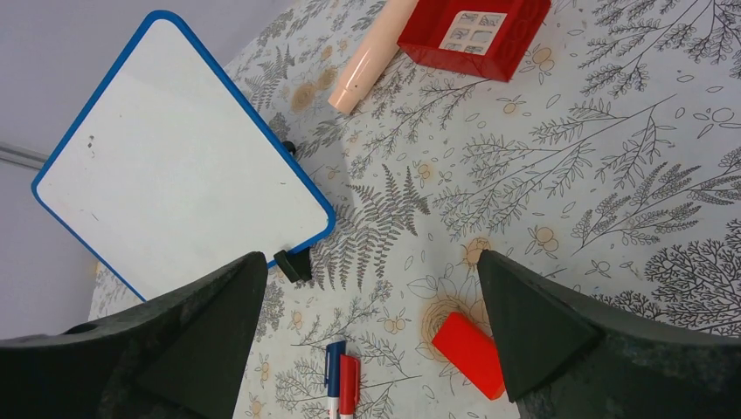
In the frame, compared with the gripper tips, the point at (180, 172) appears higher.
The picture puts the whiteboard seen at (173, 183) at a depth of 34 cm.
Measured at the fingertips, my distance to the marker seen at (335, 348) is 18 cm.
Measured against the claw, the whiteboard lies left.
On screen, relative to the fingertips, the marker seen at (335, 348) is lower.
